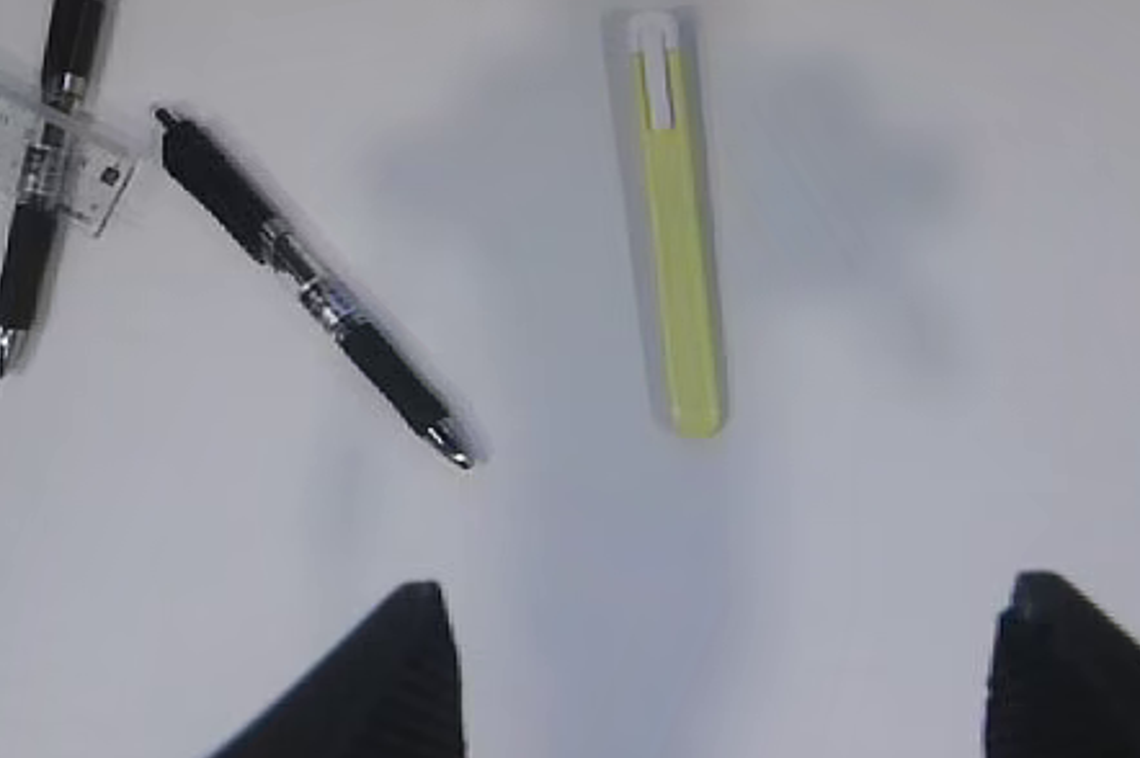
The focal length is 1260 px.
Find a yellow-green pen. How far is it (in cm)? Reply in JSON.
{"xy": [674, 179], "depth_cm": 37.5}
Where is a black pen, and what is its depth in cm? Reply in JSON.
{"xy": [192, 158], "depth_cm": 39.0}
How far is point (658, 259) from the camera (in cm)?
37.6
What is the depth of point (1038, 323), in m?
0.373
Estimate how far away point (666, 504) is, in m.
0.379
